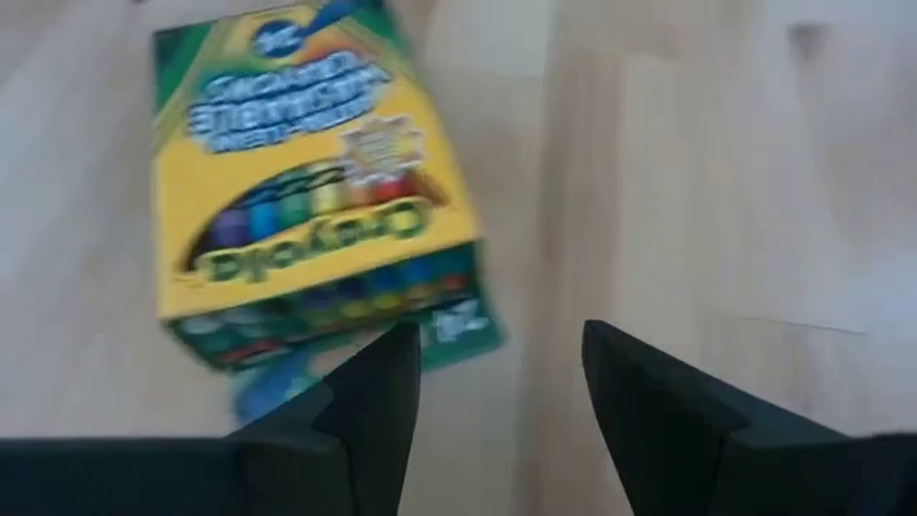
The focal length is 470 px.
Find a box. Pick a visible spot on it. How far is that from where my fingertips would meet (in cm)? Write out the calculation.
Where the fingertips would meet: pixel (504, 343), depth: about 11.0 cm
Box: pixel (317, 228), depth: about 10.7 cm
Forward = object depth - fingertip depth = 10.7 - 11.0 = -0.3 cm
Right of the fingertips: about -4.3 cm
Down from the fingertips: about -2.7 cm
Total distance = sqrt(forward^2 + right^2 + down^2) = sqrt((-0.3)^2 + (-4.3)^2 + (-2.7)^2) = 5.1 cm
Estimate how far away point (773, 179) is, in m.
0.147
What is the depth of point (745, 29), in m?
0.179
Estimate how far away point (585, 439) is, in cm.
11.2
